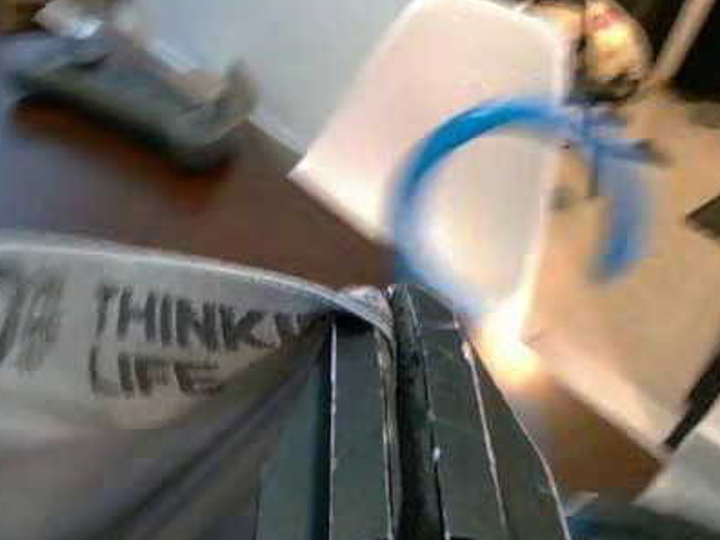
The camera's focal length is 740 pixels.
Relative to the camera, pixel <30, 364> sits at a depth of 12.2 cm.
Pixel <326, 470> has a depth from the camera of 7.1 cm.
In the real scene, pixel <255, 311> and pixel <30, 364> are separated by 5.2 cm, point to point.
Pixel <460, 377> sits 8.0 cm from the camera.
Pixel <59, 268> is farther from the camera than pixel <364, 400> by 3.7 cm.
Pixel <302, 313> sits 9.2 cm from the camera.
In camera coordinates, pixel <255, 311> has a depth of 9.4 cm.
